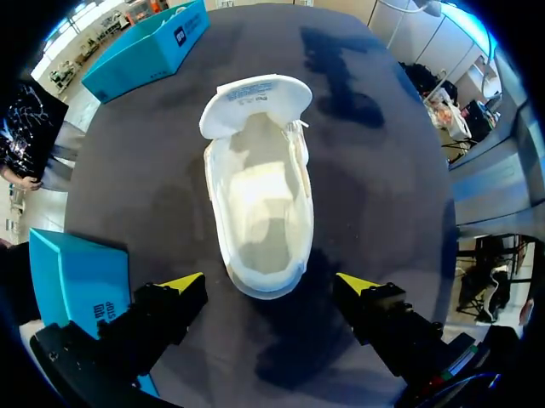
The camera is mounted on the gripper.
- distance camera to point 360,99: 278 mm
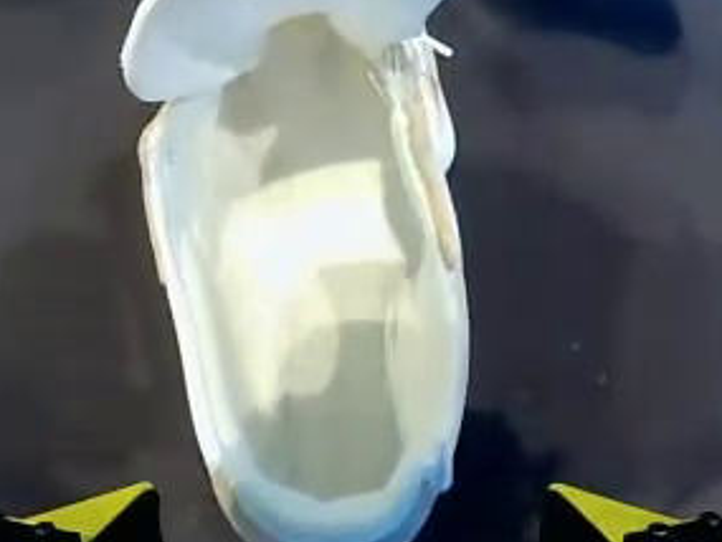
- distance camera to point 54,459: 222 mm
